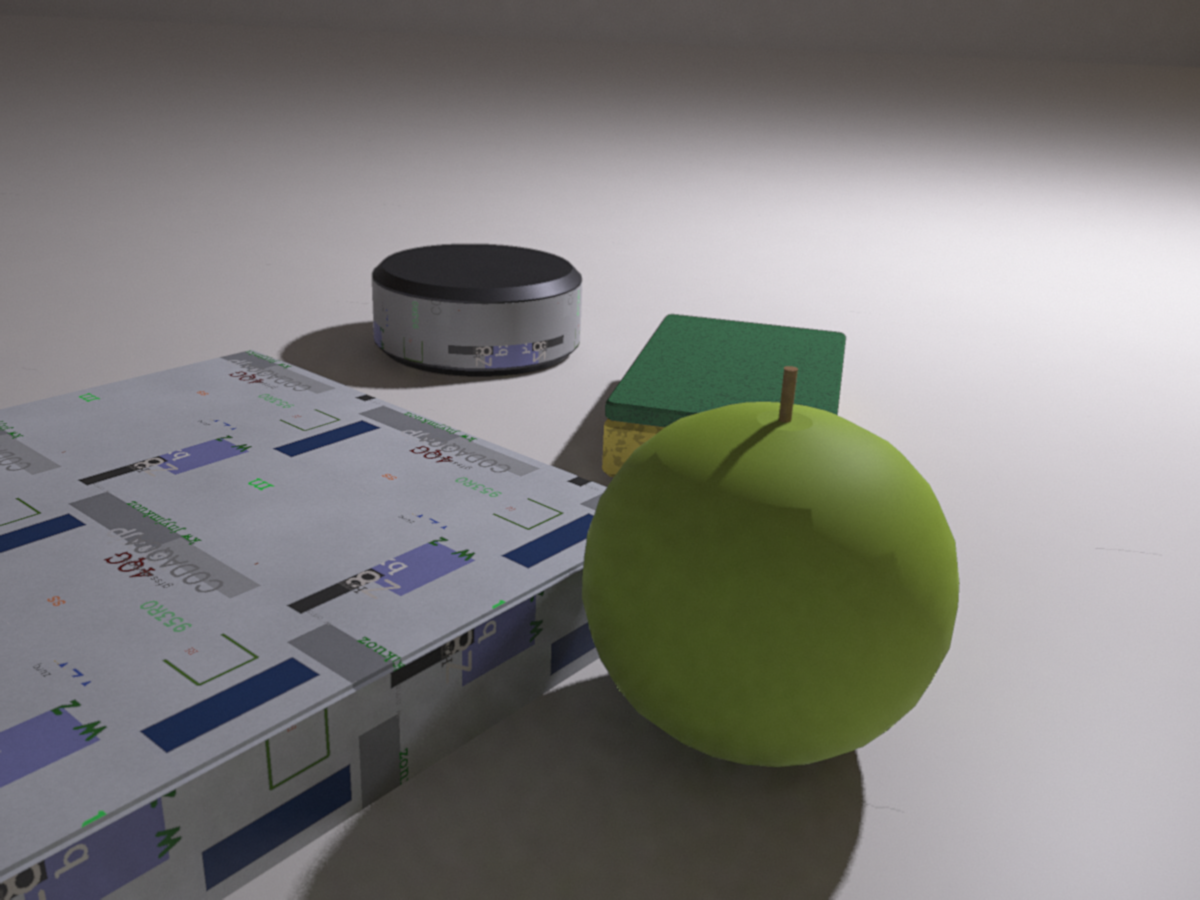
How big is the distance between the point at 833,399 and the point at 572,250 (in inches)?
12.60

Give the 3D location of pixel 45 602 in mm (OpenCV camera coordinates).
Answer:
(-106, 29, 209)

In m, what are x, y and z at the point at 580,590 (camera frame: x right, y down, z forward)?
(-0.004, 0.030, 0.234)

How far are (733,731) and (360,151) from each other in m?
0.86

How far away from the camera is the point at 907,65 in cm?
270.8

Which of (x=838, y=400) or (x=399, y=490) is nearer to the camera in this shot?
(x=399, y=490)

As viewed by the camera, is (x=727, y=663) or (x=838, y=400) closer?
(x=727, y=663)

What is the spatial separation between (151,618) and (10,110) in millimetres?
1102

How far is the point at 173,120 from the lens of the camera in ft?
3.58

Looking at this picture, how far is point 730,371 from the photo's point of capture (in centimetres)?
36.2

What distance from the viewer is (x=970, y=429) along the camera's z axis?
1.290 ft

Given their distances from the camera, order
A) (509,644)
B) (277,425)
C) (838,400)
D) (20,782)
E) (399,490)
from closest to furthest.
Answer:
(20,782) → (509,644) → (399,490) → (277,425) → (838,400)

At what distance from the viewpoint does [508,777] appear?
0.21m

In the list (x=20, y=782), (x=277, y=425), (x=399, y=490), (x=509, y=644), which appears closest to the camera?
(x=20, y=782)

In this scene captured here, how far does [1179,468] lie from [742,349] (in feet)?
0.50

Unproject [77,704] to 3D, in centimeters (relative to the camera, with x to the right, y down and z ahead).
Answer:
(-8.6, 4.2, 18.1)

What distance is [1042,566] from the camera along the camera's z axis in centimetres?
29.9

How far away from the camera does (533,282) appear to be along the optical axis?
41.9 cm

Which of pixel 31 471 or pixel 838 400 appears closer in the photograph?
pixel 31 471

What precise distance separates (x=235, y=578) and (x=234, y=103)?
3.844 feet

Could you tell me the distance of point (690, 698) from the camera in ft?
0.62

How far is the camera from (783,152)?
1.07 meters

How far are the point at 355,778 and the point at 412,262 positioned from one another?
0.28m
